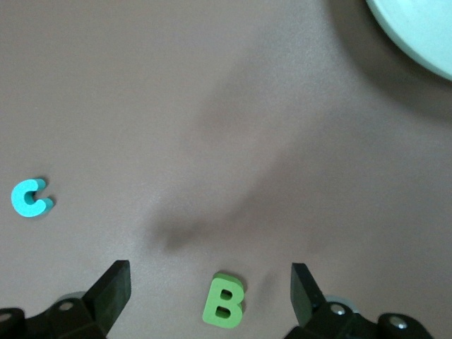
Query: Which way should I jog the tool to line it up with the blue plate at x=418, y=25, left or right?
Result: Right.
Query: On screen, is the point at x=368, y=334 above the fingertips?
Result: No.
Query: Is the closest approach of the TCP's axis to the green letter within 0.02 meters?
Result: No.
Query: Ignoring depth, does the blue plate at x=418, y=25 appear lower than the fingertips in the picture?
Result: No.
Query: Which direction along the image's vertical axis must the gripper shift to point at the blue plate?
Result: Up.
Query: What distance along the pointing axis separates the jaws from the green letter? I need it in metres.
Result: 0.013 meters.
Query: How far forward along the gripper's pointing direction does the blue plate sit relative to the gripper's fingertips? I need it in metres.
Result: 0.017 meters.
